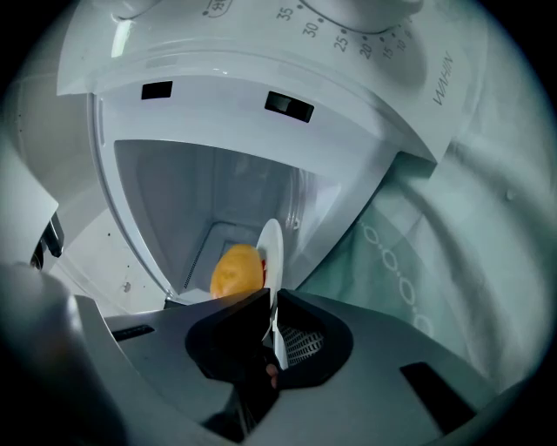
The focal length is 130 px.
Question: Depth to point (373, 273), please. Answer in a sentence.
Answer: The depth is 0.081 m.

Question: I wonder if point (375, 224) is further away from the camera than point (227, 207). Yes or no?
Answer: no

Question: Is it the case that point (244, 274) is closer to the camera than point (334, 307)? Yes or no?
Answer: no

